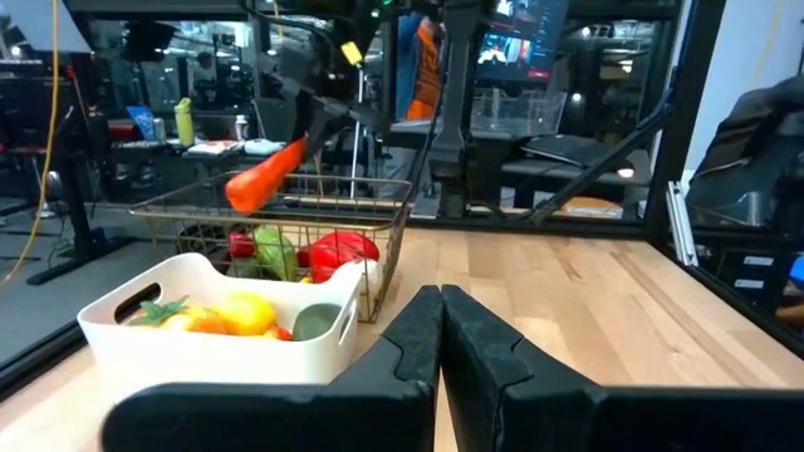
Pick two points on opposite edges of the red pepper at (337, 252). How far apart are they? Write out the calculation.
Real size ≈ 7.4 cm
Edge pixels: (311, 263), (370, 240)
Apparent size = √((370 − 311)² + (263 − 240)²) = 63 px
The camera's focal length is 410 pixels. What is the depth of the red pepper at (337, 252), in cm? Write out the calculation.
Depth = focal length × real size / apparent size = 410 × 7.4 / 63 = 48.2 cm
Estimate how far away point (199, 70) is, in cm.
324.2
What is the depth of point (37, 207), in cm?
324.0
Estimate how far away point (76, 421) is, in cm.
30.6
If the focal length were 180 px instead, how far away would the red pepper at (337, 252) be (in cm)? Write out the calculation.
Depth = focal length × real size / apparent size = 180 × 7.4 / 63 = 21.1 cm
